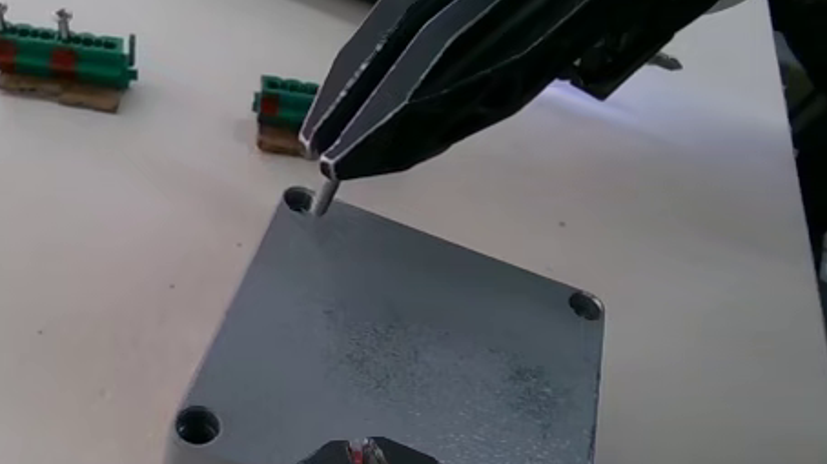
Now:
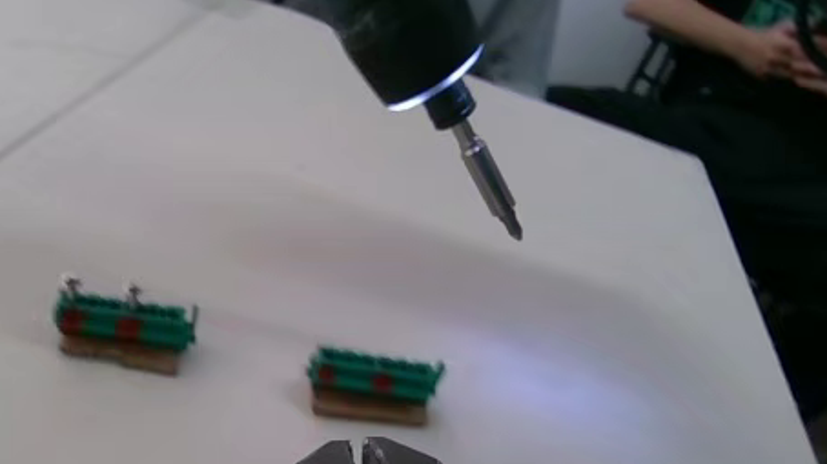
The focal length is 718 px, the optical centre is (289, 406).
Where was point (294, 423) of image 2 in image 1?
[241, 162]
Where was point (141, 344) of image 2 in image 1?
[78, 80]
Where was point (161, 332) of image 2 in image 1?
[98, 65]
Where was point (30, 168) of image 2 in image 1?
out of view
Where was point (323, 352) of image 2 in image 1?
[266, 82]
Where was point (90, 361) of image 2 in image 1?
[27, 99]
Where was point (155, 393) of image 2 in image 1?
[95, 131]
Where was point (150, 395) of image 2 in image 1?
[89, 132]
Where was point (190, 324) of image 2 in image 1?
[128, 56]
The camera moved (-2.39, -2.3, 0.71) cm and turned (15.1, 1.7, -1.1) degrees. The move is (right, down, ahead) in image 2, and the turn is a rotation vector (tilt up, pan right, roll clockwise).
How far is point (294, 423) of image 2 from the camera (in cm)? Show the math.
In image 1: (241, 162)
Lens distortion: small
Without the rotation = (241, 162) rotated by (-15.1, -1.7, 1.1) degrees = (225, 359)
Parallax in x = 225 - 294 = -69 px
Pixels from centre = 225 - 289 = -64 px
Depth = (focal length * move right - pixels from centre * move ahead) / parallax = (718 * (-2.39) - (-64) * 0.71) / (-69) = (-1716.02 - (-45.44)) / (-69) = -1670.58 / (-69) = 24.2 cm
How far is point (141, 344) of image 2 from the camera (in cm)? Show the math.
In image 1: (78, 80)
Lens distortion: small
Without the rotation = (78, 80) rotated by (-15.1, -1.7, 1.1) degrees = (76, 283)
Parallax in x = 76 - 141 = -65 px
Pixels from centre = 76 - 289 = -213 px
Depth = (focal length * move right - pixels from centre * move ahead) / parallax = (718 * (-2.39) - (-213) * 0.71) / (-65) = (-1716.02 - (-151.23)) / (-65) = -1564.79 / (-65) = 24.1 cm
